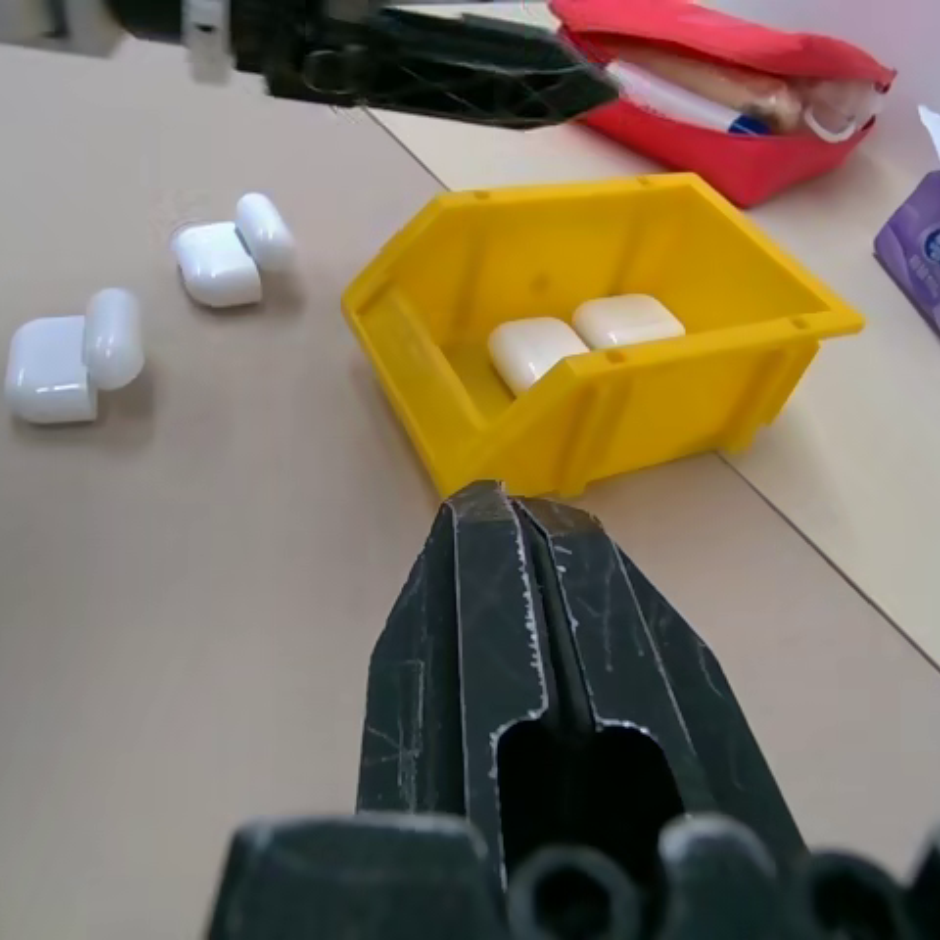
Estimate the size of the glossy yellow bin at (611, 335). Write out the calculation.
Actual span ≈ 19.4 cm
Endpoints: (369, 356), (859, 314)
Span in the image = sqrt((859 - 369)^2 + (356 - 314)^2) = 492 px
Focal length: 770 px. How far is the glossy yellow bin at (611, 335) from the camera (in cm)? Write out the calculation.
Distance from the camera = focal length * actual span / span in the image = 770 * 19.4 / 492 = 30.4 cm
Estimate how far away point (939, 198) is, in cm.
45.3
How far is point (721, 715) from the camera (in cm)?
6.1
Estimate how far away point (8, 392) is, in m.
0.276
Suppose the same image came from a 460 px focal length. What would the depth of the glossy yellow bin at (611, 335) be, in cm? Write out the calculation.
Distance from the camera = focal length * actual span / span in the image = 460 * 19.4 / 492 = 18.1 cm
